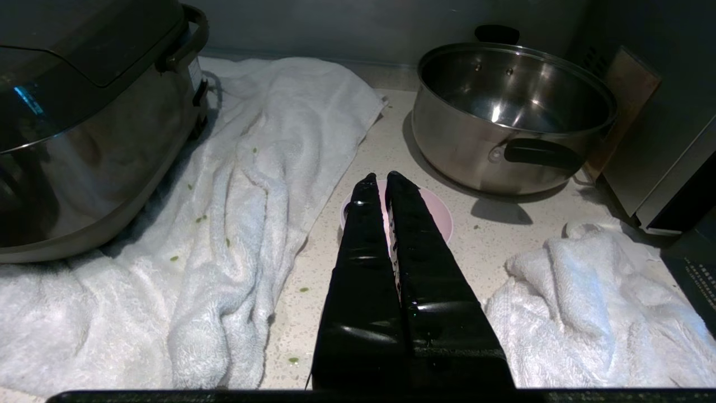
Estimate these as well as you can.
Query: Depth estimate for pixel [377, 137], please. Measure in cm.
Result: About 52.4 centimeters.
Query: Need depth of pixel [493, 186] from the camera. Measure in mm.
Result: About 407 millimeters.
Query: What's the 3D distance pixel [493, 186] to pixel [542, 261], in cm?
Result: About 11.0 centimeters.
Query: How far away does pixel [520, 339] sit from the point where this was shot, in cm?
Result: About 28.6 centimeters.
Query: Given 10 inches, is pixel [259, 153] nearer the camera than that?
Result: No.
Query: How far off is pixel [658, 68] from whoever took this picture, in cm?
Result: About 37.5 centimeters.
